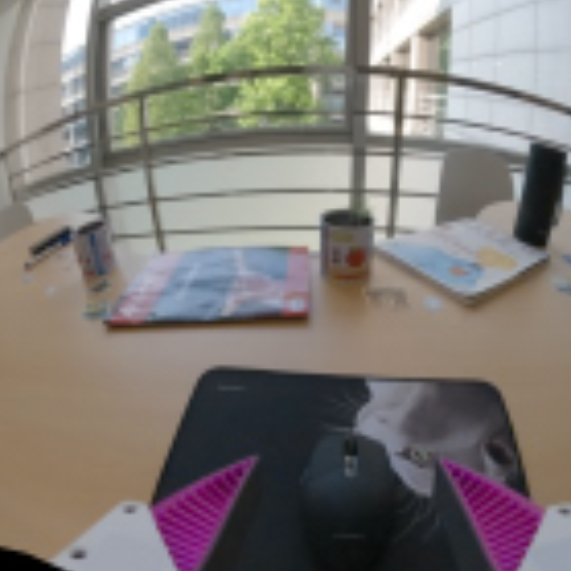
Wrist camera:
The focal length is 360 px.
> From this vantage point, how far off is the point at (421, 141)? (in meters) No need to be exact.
approximately 1.64 meters
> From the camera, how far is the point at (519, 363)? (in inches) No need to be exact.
approximately 13 inches
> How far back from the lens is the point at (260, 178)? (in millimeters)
approximately 1843 millimeters
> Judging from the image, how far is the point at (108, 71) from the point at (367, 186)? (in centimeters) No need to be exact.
approximately 172 centimeters
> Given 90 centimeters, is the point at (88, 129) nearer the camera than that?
nope
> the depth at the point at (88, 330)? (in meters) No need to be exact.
approximately 0.44 meters
